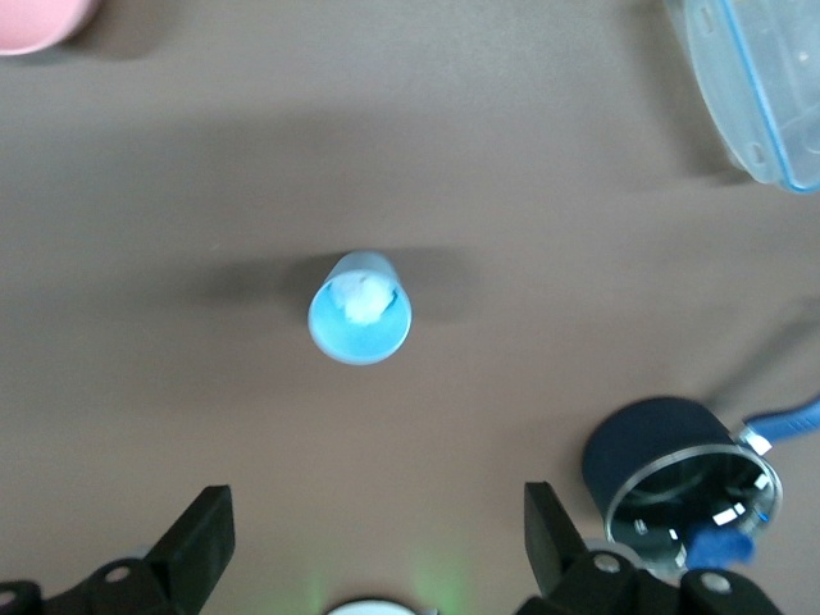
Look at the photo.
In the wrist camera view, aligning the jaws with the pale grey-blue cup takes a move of 0.03 m to the left and 0.03 m up.
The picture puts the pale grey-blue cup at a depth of 0.44 m.
